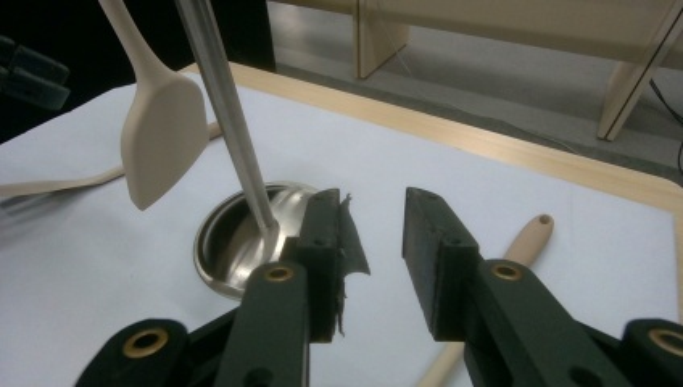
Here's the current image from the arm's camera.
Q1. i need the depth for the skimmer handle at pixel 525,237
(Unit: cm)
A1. 31.5 centimeters.

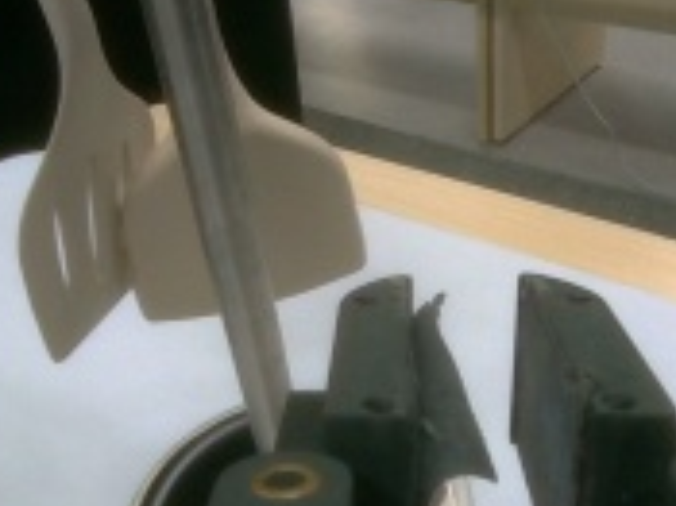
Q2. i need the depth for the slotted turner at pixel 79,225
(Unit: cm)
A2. 27.6 centimeters.

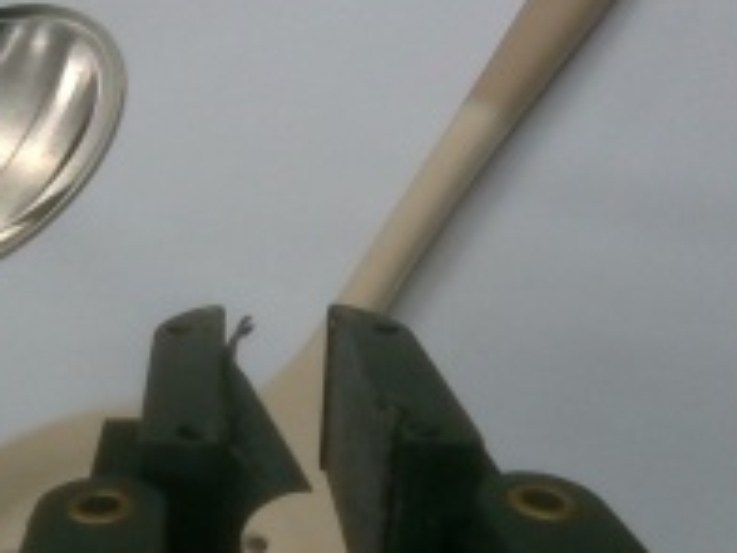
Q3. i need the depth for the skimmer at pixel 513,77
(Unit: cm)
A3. 26.5 centimeters.

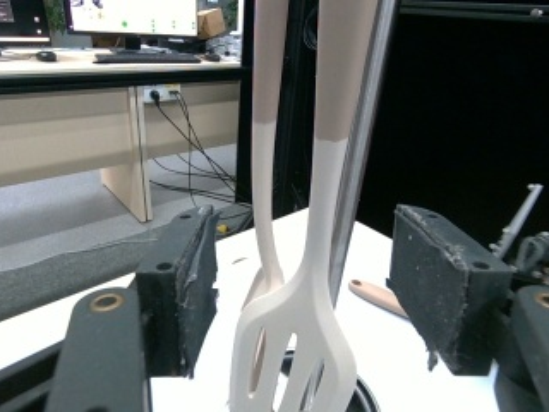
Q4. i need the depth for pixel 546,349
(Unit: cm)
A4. 5.6 centimeters.

